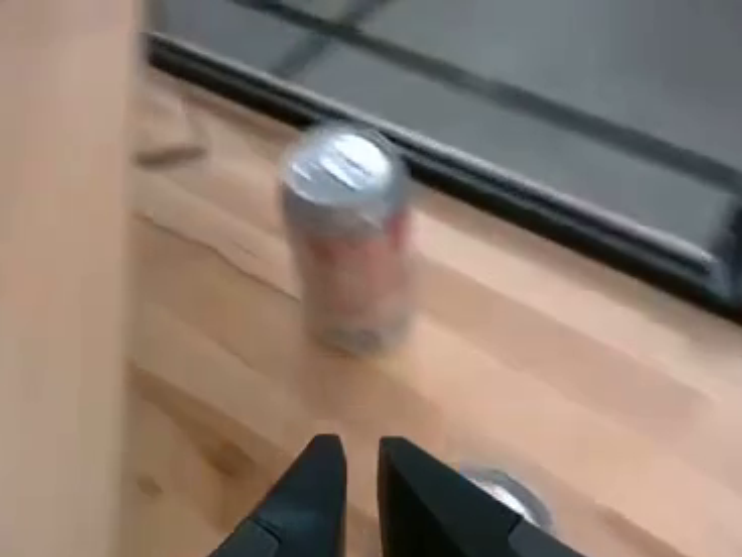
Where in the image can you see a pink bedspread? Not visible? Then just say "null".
null
